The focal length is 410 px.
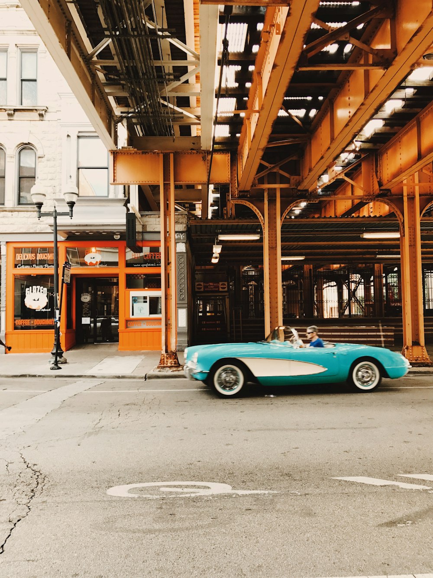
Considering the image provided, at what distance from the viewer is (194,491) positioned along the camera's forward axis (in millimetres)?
3793

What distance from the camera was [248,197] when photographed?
1214 cm

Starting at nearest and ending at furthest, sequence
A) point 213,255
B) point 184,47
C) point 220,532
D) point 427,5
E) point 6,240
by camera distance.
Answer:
point 220,532 < point 427,5 < point 184,47 < point 6,240 < point 213,255

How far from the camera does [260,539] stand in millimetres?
2975

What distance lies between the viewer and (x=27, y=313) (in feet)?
50.5

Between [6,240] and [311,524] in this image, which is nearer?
[311,524]

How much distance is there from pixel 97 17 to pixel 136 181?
4619 mm

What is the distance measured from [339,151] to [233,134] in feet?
10.5

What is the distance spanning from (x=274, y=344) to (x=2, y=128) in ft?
45.6

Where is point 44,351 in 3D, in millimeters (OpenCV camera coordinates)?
(-6453, 2338, 15289)

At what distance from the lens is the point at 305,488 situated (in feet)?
12.6

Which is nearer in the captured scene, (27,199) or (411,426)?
(411,426)

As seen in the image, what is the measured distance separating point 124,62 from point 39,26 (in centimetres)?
214

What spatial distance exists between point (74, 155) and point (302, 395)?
38.9 feet

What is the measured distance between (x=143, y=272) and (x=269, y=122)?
9.18m

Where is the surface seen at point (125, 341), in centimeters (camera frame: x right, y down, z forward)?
(-347, 201, 1552)

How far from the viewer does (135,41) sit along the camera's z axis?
24.6ft

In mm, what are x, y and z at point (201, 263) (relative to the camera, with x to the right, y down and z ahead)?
(-904, -1566, 25422)

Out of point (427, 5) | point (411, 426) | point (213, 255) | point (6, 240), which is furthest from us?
point (213, 255)

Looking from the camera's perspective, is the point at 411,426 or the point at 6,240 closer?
the point at 411,426

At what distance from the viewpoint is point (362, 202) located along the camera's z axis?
1330cm

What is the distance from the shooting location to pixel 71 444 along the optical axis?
17.1 feet

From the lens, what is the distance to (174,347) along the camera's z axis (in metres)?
11.6
